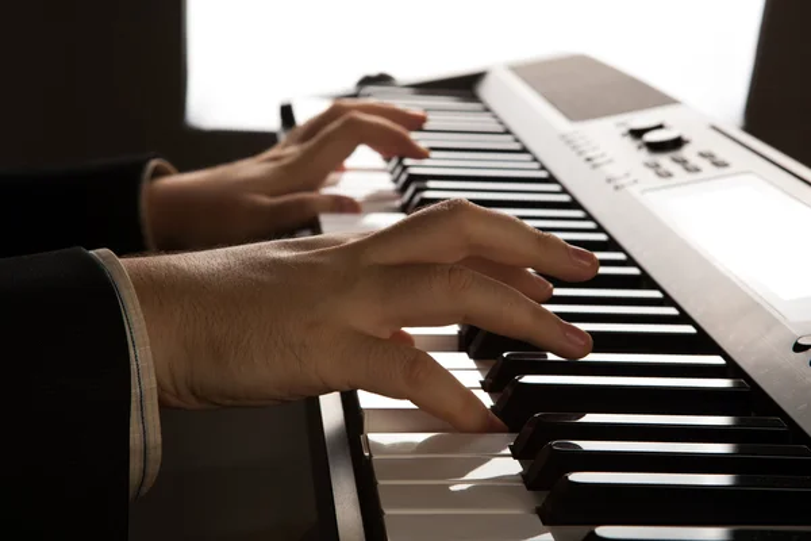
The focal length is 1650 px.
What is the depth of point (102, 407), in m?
0.542
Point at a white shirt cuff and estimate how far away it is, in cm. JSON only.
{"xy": [138, 384], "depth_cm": 55.0}
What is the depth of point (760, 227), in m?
0.674
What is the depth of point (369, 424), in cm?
57.4
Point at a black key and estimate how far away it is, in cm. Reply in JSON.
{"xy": [664, 459], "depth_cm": 53.2}
